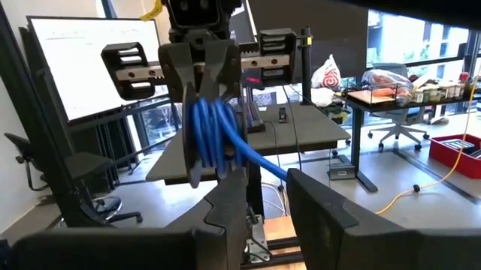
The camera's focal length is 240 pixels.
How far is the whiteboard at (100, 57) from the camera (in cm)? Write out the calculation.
Real size ≈ 91.9 cm
Opposite edges: (91, 19), (114, 108)
Size in pixels = √((114 − 91)² + (108 − 19)²) = 92 px
Depth = focal length × real size / size in pixels = 240 × 91.9 / 92 = 239.7 cm
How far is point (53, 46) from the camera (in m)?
2.18
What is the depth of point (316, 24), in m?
3.12
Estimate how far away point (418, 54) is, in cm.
361.9
